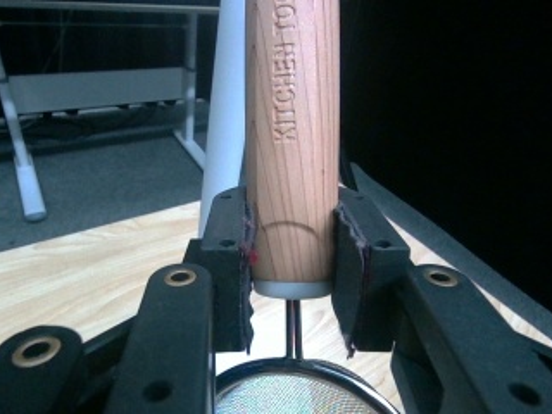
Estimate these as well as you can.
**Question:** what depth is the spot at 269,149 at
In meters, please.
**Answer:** 0.09

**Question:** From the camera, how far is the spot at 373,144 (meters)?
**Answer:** 1.69

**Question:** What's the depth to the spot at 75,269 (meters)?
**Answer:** 0.41

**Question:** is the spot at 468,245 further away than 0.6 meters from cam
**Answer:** yes

